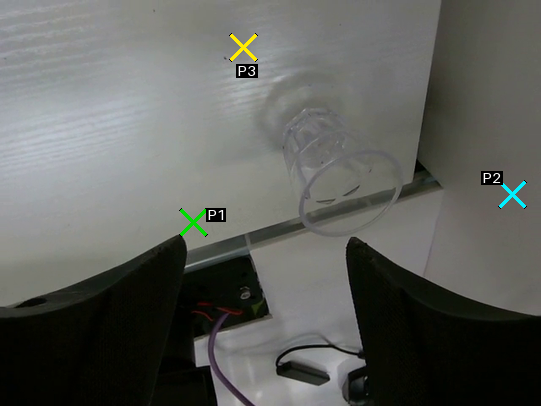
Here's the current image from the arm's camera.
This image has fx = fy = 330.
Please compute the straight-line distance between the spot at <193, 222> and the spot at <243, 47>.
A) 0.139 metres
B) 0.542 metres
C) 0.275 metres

A)

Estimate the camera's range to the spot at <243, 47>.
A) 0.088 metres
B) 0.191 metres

B)

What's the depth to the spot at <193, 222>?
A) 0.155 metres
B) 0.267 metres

B)

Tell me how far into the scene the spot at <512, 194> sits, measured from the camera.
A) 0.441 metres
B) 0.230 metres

B)

